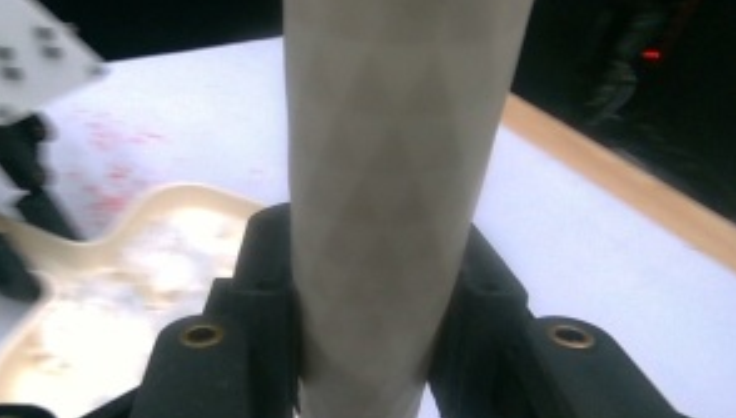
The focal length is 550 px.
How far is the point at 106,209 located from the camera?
12.10 inches

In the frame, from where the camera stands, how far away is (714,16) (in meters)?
1.658

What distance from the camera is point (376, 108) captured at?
0.192ft

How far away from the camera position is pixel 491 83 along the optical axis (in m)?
0.061

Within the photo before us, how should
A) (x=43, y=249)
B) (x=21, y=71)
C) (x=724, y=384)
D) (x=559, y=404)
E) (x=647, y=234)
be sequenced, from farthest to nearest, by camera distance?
(x=647, y=234) > (x=724, y=384) > (x=43, y=249) > (x=21, y=71) > (x=559, y=404)

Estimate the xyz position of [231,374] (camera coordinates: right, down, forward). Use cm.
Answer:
(-1.6, 2.0, 6.2)

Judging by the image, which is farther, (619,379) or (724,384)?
(724,384)

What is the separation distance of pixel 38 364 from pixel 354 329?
21.2cm

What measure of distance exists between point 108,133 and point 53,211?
0.414 feet

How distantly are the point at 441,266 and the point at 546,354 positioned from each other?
1.7 centimetres

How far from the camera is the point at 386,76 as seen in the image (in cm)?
5.6

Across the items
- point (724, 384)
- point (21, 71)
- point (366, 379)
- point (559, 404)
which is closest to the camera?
point (559, 404)

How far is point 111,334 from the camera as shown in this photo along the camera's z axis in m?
0.243

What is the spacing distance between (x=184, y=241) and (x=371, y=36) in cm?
26.9

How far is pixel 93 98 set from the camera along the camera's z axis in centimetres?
40.0

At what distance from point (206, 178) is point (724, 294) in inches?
13.26

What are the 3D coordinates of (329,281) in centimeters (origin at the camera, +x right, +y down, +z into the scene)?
(-0.5, 1.0, 7.4)

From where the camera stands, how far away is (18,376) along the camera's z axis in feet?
0.713

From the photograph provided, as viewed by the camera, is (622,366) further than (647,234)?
No

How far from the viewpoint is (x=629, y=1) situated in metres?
1.692

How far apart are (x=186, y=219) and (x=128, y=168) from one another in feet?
0.209

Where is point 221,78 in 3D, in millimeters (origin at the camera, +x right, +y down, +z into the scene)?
(-126, -111, 459)
